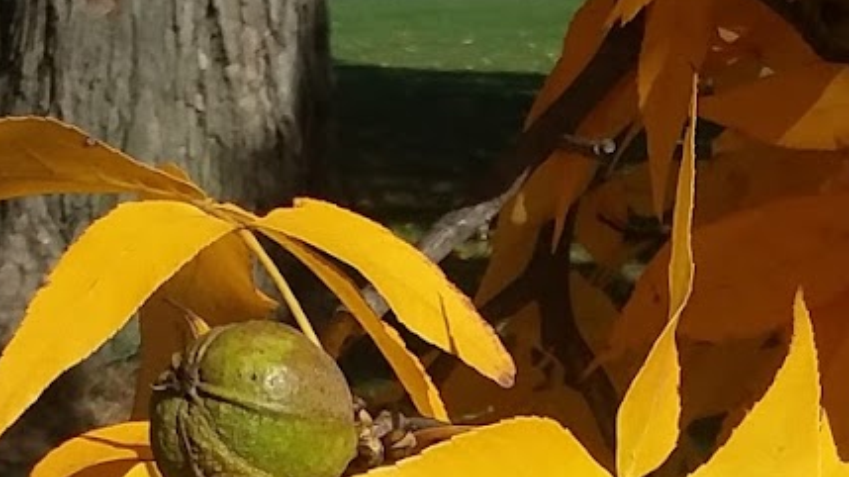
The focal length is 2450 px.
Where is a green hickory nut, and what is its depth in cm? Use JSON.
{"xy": [252, 416], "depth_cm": 53.0}
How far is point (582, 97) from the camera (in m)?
0.72
